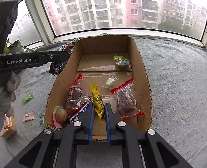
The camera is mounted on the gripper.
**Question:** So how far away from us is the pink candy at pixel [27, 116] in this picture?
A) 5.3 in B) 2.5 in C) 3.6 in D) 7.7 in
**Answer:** D)

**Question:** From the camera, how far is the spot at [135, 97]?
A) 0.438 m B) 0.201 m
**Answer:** B)

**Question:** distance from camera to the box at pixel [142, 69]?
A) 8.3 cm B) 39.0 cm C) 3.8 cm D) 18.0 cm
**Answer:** D)

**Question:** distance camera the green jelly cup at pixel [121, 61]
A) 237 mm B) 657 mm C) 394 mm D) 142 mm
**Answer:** A)

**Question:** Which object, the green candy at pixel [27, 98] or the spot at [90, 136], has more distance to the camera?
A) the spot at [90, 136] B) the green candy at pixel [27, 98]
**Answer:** B)

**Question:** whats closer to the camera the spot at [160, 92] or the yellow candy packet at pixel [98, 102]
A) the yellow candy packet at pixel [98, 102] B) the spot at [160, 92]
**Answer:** A)

